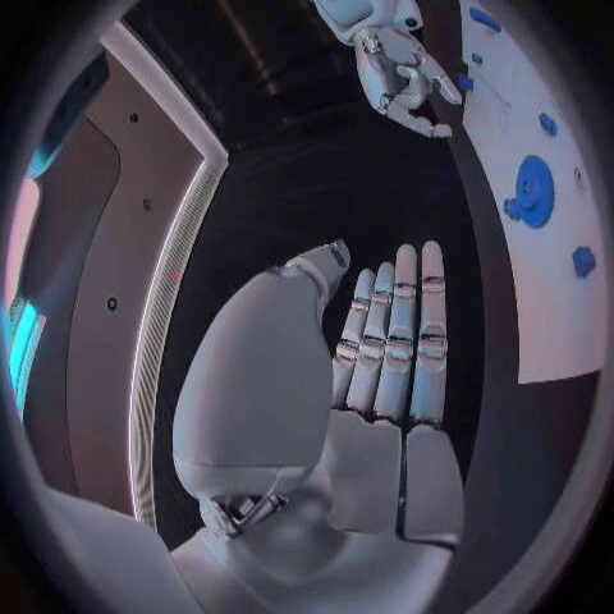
nearer item, the spot at (219, 187) vs the spot at (243, 252): The spot at (243, 252)
distance from camera to the spot at (169, 267): 0.917 m
measured distance the spot at (179, 352) to the spot at (169, 267): 0.474 m
the spot at (179, 352) camera depth: 0.796 m
distance camera to the spot at (201, 279): 0.883 m
front-most of the spot at (206, 269), the spot at (241, 165): The spot at (206, 269)
Distance (the spot at (206, 269), the spot at (243, 252)): 0.289 m
